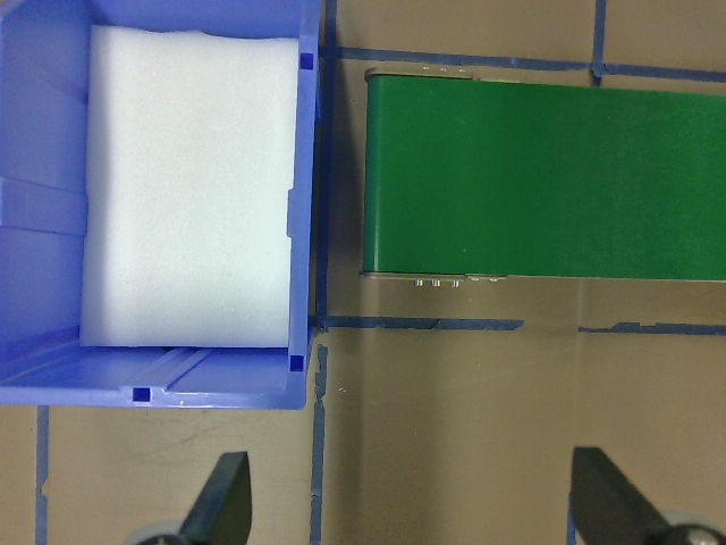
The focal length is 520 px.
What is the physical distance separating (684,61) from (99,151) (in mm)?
519

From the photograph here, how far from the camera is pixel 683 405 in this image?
1.611 ft

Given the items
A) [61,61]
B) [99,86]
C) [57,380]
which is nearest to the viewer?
[57,380]

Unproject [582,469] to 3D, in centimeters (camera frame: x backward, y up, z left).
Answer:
(-13.3, -5.0, -5.5)

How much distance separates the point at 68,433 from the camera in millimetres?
463

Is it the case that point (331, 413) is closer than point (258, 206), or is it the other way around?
point (258, 206)

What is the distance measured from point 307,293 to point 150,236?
0.558 feet

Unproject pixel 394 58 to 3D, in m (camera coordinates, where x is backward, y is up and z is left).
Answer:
(-0.466, 0.191, -0.024)

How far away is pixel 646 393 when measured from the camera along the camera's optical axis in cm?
48.9

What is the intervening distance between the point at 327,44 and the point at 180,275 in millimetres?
237

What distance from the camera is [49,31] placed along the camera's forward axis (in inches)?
14.50

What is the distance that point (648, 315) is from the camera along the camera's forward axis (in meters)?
0.486

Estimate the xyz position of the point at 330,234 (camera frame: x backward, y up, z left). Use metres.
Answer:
(-0.468, 0.035, 0.033)

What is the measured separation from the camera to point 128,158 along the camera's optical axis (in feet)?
1.394

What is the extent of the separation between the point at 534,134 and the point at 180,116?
28.3 cm

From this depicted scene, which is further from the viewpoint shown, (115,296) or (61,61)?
(115,296)

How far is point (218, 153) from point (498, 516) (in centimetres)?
40.8

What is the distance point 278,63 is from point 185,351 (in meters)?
0.249

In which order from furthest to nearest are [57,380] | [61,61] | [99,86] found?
[99,86], [61,61], [57,380]

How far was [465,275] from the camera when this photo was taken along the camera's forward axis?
408 mm

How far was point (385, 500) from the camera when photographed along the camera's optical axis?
1.573 ft

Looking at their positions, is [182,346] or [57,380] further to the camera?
[182,346]

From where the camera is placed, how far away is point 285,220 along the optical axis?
43.4cm
